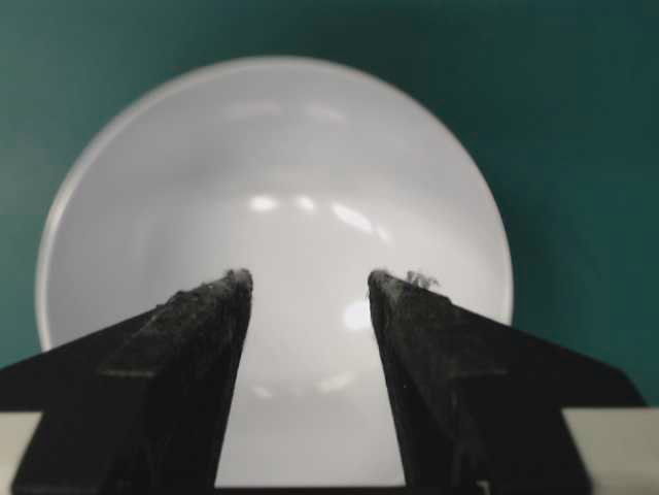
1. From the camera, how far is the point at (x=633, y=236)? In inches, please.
I'd estimate 11 in.
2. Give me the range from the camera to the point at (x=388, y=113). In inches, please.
About 9 in from the camera.
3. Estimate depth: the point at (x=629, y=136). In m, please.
Estimated at 0.29 m.
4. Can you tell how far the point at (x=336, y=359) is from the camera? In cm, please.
It's roughly 26 cm from the lens.
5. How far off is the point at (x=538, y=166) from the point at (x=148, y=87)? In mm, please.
166 mm
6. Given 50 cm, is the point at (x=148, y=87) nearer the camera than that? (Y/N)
Y
